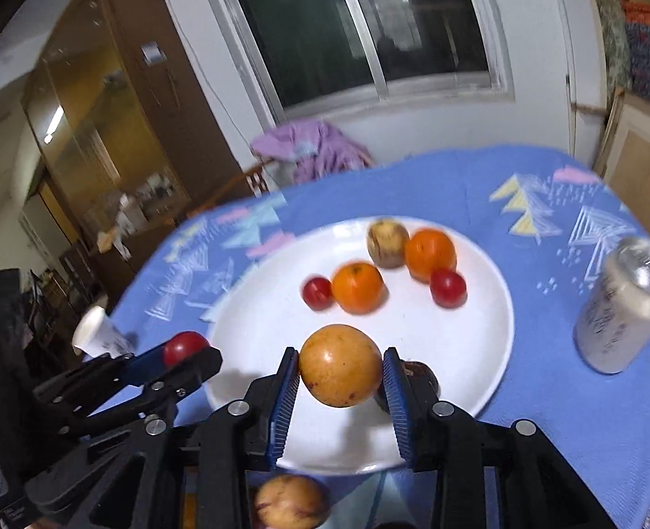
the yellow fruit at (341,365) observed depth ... 108 mm
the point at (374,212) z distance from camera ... 374 mm
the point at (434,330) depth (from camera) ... 210 mm
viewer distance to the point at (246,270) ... 382 mm
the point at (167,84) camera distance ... 918 mm
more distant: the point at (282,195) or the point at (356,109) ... the point at (356,109)
